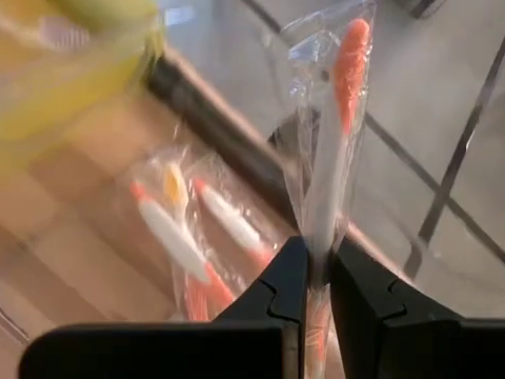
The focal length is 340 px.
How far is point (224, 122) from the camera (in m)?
0.239
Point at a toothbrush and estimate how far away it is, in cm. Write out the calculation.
Location: (179, 243)
Edge pixels: (168, 253), (190, 236)
Span in the image = √((190 - 168)² + (253 - 236)²) = 28 px
Physical span ≈ 1.5 cm
Distance from the camera = focal length × physical span / span in the image = 340 × 1.5 / 28 = 18.2 cm
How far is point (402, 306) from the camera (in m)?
0.062
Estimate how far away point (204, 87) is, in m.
0.252
